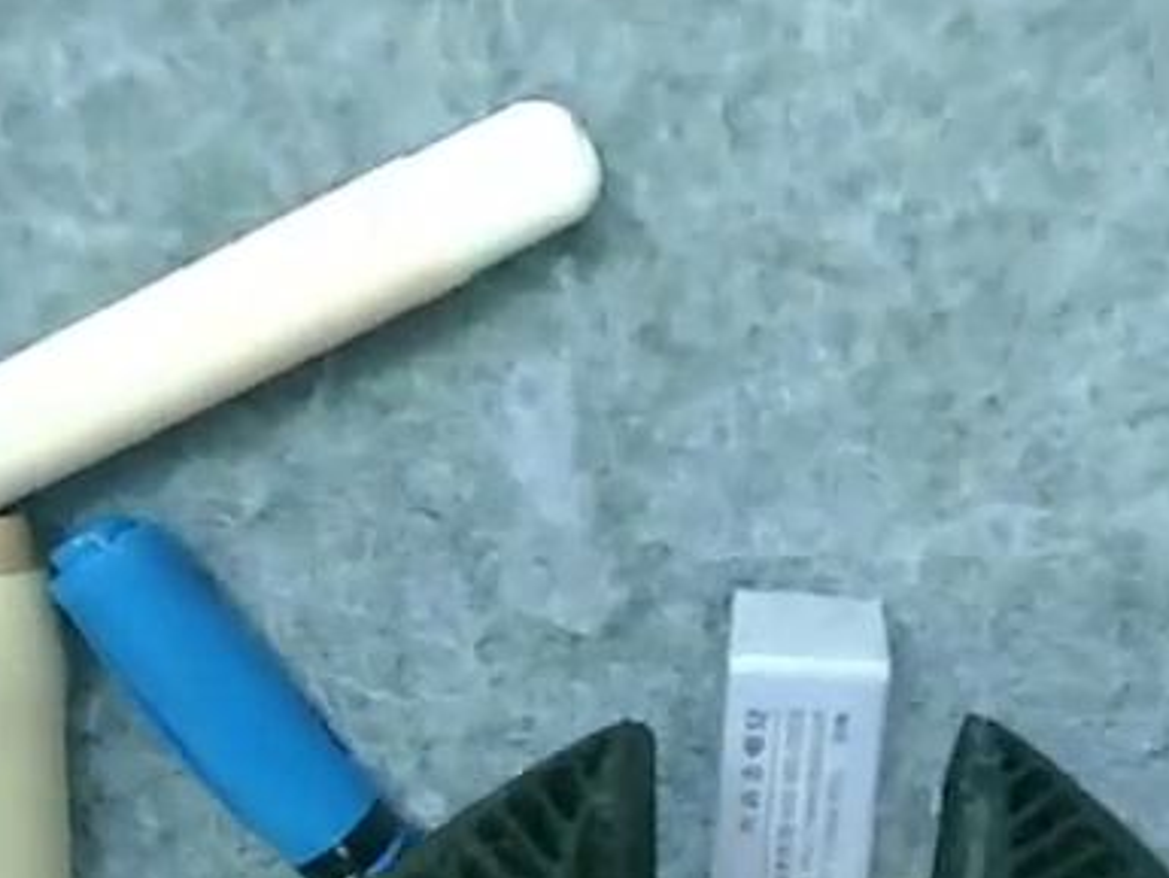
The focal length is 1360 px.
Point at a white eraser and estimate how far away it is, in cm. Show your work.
Position in the image: (794, 870)
Opposite edges: (710, 866), (865, 877)
Apparent span = sqrt((865 - 710)^2 + (877 - 866)^2) = 155 px
Real span ≈ 1.5 cm
Depth = focal length * real span / apparent span = 1360 * 1.5 / 155 = 13.2 cm
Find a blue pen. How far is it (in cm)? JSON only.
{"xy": [220, 691], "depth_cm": 14.0}
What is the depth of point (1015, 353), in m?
0.13
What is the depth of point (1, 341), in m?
0.14
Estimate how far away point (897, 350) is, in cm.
13.2
